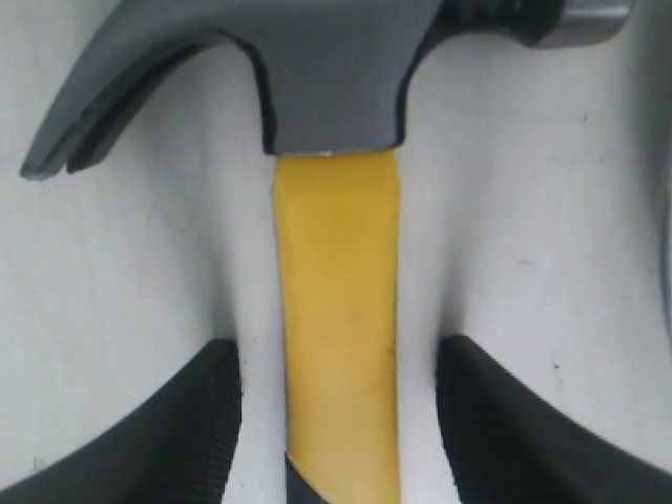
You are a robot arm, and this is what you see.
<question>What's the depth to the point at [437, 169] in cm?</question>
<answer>The camera is 11.3 centimetres from the point at [437, 169].</answer>
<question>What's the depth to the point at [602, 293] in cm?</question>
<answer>The camera is 11.9 centimetres from the point at [602, 293].</answer>
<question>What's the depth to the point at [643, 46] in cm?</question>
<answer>The camera is 10.7 centimetres from the point at [643, 46].</answer>
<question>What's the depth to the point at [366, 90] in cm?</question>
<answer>The camera is 8.0 centimetres from the point at [366, 90].</answer>
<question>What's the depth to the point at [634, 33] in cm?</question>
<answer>The camera is 10.6 centimetres from the point at [634, 33].</answer>
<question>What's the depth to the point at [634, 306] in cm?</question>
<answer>The camera is 12.0 centimetres from the point at [634, 306].</answer>
